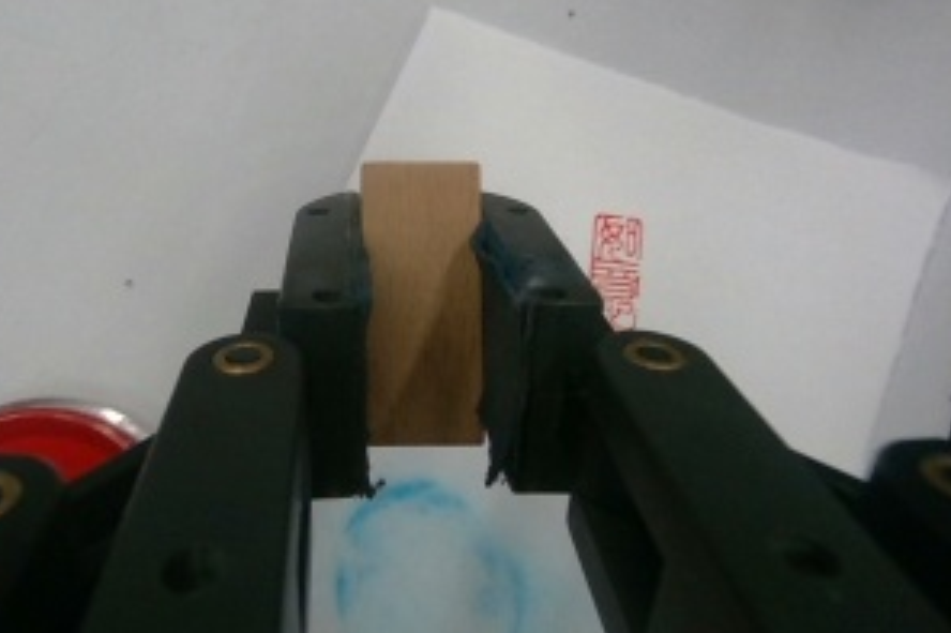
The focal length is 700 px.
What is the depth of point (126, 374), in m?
0.188
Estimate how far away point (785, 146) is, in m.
0.195
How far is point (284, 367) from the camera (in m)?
0.075
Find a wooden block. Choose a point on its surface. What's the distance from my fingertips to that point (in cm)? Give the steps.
Where the fingertips would meet: pixel (407, 269), depth ≈ 10.8 cm
Wooden block: pixel (419, 194), depth ≈ 9.7 cm
Forward = object depth − fingertip depth = 9.7 − 10.8 = -1.1 cm
Right of the fingertips ≈ 0.1 cm
Down from the fingertips ≈ -1.0 cm
Straight-line distance = √(forward² + right² + down²) = √((-1.1)² + 0.1² + (-1.0)²) = 1.5 cm
